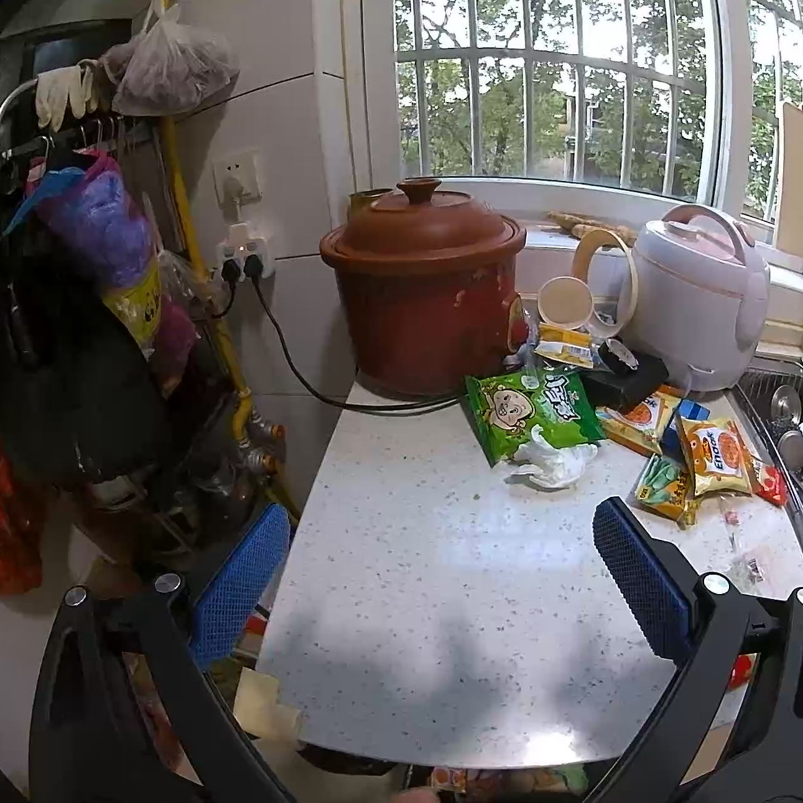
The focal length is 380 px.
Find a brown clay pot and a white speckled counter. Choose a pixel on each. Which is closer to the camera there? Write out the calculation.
Brown clay pot: pixel (425, 287), depth ≈ 35.5 cm
White speckled counter: pixel (441, 567), depth ≈ 29.6 cm
Compare the depths: 29.6 < 35.5
Answer: white speckled counter
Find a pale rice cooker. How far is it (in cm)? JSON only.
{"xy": [699, 306], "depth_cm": 35.1}
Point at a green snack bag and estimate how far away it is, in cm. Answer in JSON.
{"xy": [531, 412], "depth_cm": 38.4}
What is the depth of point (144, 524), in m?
0.69
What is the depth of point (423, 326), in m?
0.38
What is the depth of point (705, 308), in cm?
34.8
